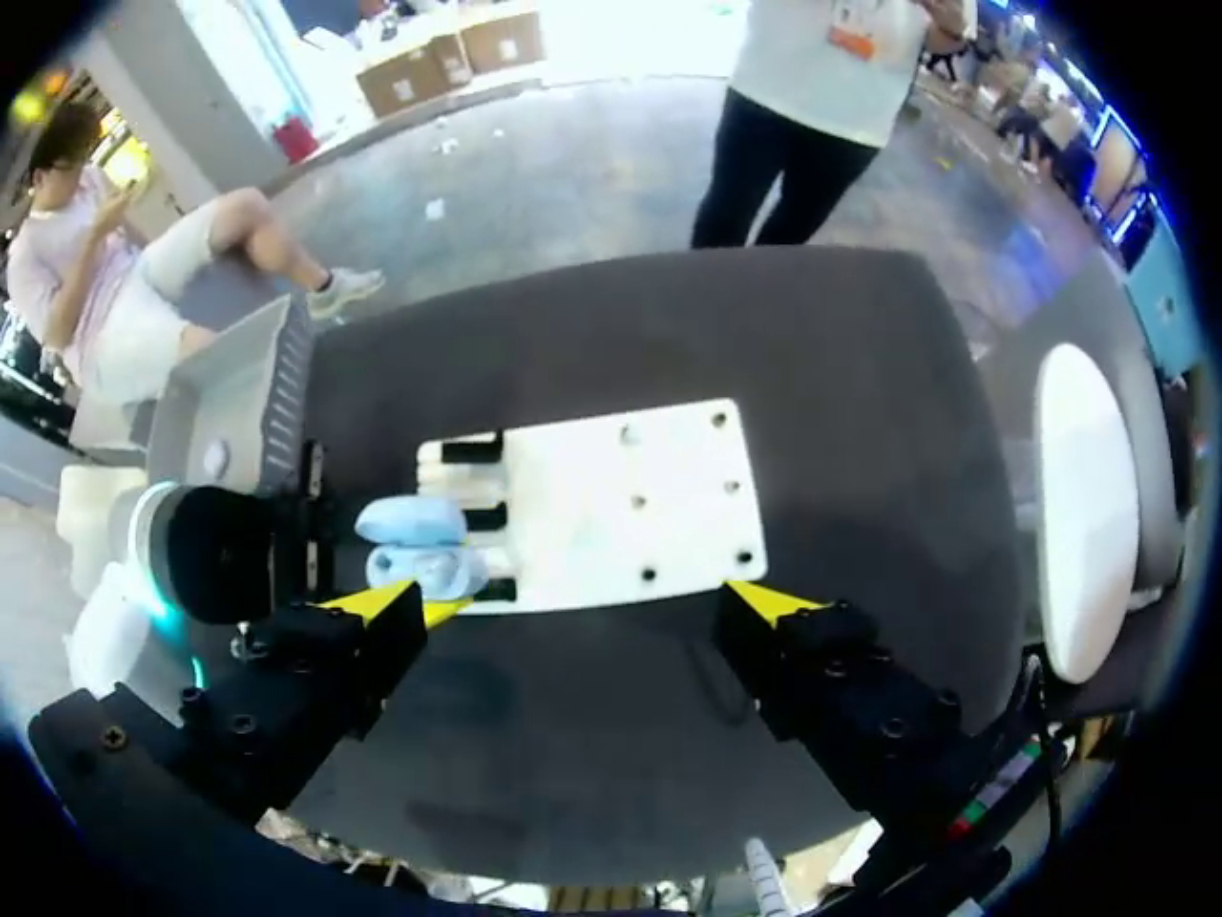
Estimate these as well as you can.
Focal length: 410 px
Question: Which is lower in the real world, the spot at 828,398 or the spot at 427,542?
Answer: the spot at 828,398

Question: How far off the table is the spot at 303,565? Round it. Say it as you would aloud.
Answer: eighteen centimetres

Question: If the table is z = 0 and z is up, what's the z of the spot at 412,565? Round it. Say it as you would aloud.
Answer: nineteen centimetres

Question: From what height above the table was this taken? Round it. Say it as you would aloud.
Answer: thirty-four centimetres

